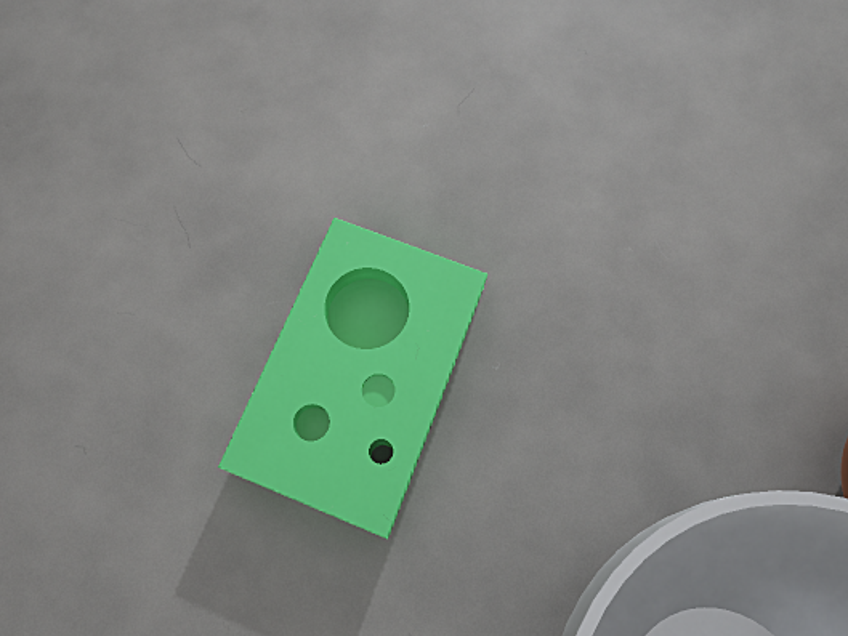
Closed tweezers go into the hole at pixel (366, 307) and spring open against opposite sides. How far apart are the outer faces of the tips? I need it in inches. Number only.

1.5

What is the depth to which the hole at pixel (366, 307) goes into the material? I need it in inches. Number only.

0.6

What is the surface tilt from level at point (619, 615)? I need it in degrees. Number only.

49

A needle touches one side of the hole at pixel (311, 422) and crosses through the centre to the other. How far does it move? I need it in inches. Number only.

0.6

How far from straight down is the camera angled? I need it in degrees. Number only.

16

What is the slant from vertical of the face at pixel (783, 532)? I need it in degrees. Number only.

22

